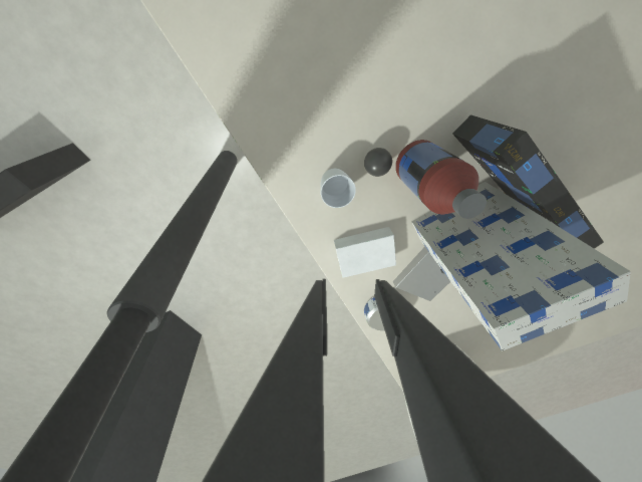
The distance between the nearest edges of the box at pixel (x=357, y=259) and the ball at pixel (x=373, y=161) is 10.7 centimeters.
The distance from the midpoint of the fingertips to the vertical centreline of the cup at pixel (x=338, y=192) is 8.1 centimeters.
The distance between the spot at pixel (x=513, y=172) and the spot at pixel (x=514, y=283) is 13.1 centimeters.
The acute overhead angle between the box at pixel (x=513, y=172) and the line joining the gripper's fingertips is 39°.
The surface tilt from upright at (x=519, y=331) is 90°.
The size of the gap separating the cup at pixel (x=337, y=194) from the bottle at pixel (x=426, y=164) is 7.1 centimeters.
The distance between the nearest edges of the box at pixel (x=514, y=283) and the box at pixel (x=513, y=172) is 1.0 centimeters.
